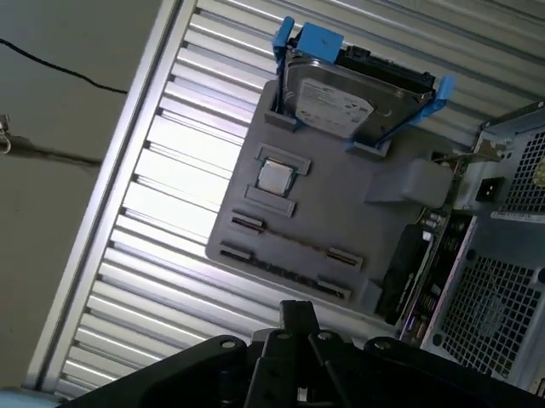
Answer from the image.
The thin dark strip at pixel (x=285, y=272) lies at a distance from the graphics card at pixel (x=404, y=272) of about 0.121 m.
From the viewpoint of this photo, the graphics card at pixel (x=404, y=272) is 0.296 m away.
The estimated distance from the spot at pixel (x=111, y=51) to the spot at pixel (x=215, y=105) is 1.051 m.
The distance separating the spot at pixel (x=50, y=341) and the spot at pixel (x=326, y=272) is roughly 0.315 m.
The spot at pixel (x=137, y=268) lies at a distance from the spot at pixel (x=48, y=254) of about 1.050 m.
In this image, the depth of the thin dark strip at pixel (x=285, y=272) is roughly 0.359 m.
